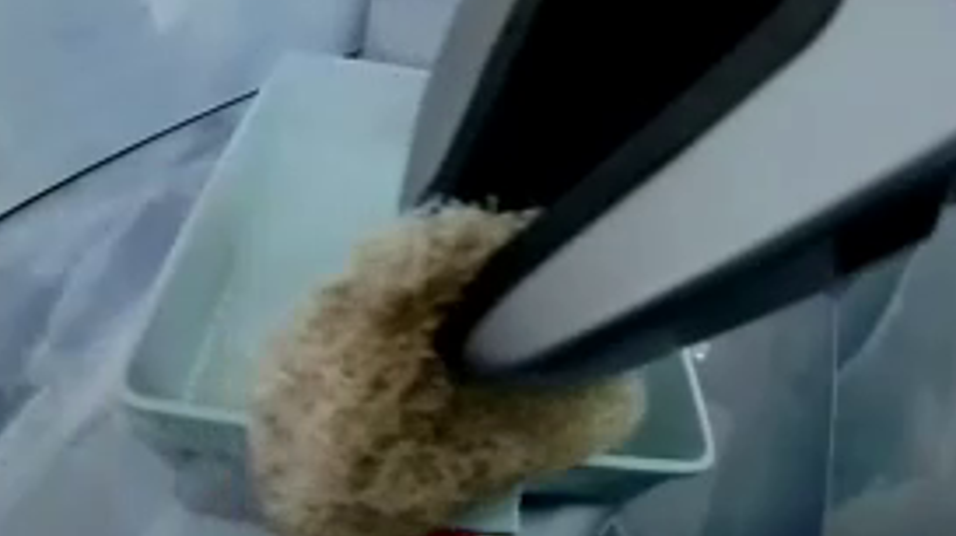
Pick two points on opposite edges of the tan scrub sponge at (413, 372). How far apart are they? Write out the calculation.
Real size ≈ 5.0 cm
Opposite edges: (354, 253), (479, 504)
Size in pixels = √((479 − 354)² + (504 − 253)²) = 280 px
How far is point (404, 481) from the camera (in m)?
0.086
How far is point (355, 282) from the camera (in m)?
0.087
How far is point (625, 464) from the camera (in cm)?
12.7
